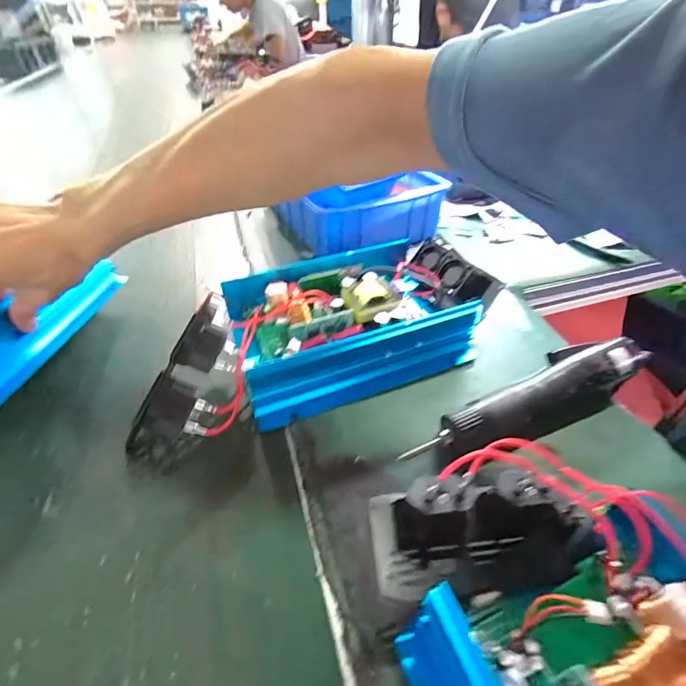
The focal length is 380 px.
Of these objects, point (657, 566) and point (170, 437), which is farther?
point (170, 437)

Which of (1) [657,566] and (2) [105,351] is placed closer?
(1) [657,566]

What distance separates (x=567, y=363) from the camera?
1.047 feet

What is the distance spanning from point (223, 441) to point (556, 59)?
32.0 cm

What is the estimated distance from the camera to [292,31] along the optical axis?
1.91 metres

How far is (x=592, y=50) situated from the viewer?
15.9cm

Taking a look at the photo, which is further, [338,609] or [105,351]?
[105,351]

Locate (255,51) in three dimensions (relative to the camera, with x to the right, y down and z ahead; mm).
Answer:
(-384, -1297, 1649)

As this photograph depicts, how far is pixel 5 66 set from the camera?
1.57 metres

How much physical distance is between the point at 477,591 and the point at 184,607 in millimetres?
170

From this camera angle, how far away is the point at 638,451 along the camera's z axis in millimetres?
299

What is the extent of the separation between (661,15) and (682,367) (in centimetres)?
108.0

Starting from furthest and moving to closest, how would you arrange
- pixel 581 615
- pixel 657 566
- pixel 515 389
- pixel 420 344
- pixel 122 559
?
pixel 420 344
pixel 515 389
pixel 122 559
pixel 657 566
pixel 581 615

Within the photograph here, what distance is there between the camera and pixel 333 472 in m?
0.29

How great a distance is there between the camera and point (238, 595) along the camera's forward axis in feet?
0.80

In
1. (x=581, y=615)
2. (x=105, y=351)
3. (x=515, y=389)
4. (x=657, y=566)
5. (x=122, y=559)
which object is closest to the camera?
(x=581, y=615)

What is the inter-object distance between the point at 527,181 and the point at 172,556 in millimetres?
314

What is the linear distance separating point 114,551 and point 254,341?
0.19 m

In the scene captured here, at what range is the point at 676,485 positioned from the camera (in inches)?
10.85

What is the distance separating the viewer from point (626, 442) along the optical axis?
0.30 meters

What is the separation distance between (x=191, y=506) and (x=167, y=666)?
3.41 inches

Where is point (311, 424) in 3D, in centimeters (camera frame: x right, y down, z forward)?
(-2.5, 6.6, 32.0)

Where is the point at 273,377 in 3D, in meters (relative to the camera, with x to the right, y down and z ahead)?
(-0.055, 0.027, 0.313)
